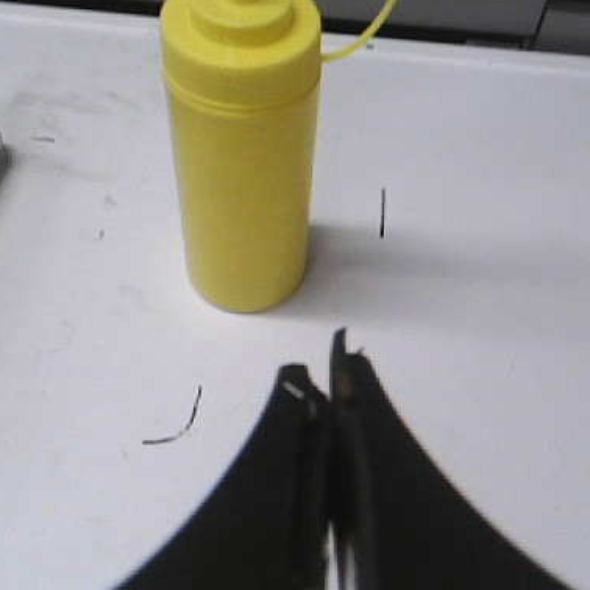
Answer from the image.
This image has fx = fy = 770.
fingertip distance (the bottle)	18.1 cm.
